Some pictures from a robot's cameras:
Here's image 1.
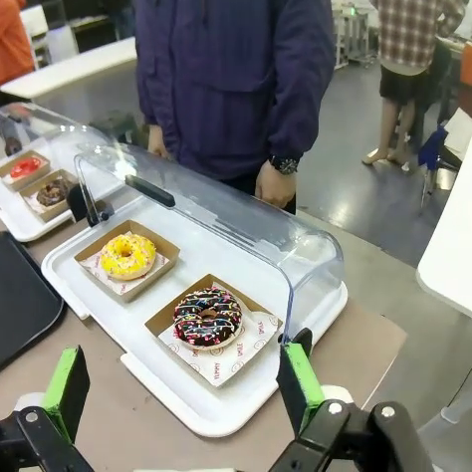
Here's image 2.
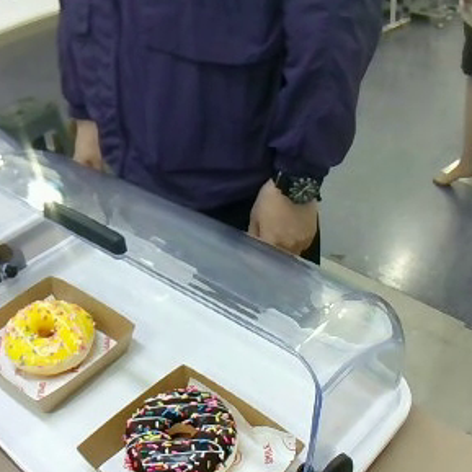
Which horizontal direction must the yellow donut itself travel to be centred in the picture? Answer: Right
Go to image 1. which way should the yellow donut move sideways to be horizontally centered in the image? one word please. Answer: Right
